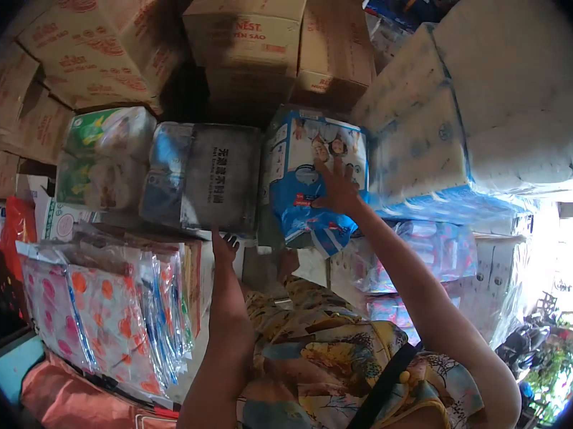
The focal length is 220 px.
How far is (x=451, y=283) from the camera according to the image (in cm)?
71.2

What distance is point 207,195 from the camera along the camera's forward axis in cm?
61.6

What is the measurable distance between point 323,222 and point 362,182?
0.142 metres

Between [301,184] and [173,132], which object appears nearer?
[301,184]

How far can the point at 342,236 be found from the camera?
538 millimetres

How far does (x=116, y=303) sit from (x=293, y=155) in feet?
1.545

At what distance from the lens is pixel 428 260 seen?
0.510 meters

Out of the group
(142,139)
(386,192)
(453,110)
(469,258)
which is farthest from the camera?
(142,139)

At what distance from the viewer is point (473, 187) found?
239 mm

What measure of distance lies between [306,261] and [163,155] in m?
0.929

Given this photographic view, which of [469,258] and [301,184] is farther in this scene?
[469,258]

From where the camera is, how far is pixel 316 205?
0.490 m

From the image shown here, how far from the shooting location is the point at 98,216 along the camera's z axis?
98.8 cm

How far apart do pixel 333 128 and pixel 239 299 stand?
0.441 meters

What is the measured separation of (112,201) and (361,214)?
2.607 feet

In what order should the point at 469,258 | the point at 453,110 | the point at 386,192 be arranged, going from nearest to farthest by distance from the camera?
the point at 453,110 < the point at 386,192 < the point at 469,258

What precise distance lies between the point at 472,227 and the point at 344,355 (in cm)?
73.1

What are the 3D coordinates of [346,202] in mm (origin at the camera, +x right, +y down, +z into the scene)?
(111, -23, 399)

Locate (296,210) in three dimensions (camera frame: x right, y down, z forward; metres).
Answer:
(0.023, -0.008, 0.485)

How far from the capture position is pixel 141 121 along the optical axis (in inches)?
24.63

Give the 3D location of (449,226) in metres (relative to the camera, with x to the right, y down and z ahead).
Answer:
(0.487, 0.037, 0.528)

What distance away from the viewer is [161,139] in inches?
27.03

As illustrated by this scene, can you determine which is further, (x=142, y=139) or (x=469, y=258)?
(x=142, y=139)
